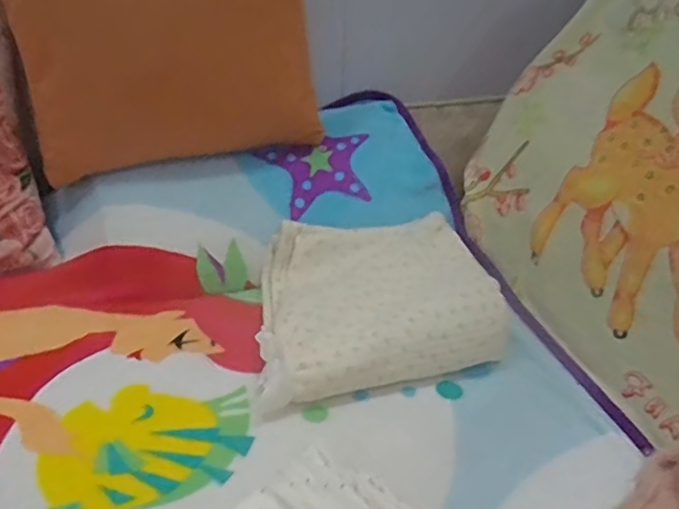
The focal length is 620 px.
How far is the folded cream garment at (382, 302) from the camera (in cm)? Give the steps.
Opposite edges: (263, 313), (510, 313)
Real size ≈ 33.4 cm
Size in pixels = 510 - 263 = 247 px
Distance = focal length · real size / size in pixels = 620 · 33.4 / 247 = 83.8 cm
